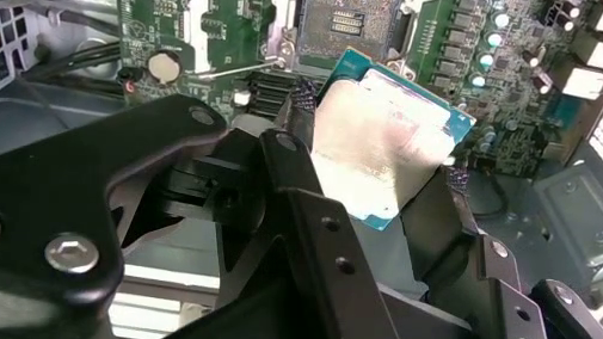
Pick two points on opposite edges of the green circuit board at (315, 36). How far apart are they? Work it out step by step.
Physical size ≈ 28.7 cm
Endpoints: (122, 36), (572, 36)
Size in pixels = 572 − 122 = 450 px
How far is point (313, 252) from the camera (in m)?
0.078
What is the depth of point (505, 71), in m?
0.312
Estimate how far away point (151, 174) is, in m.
0.090
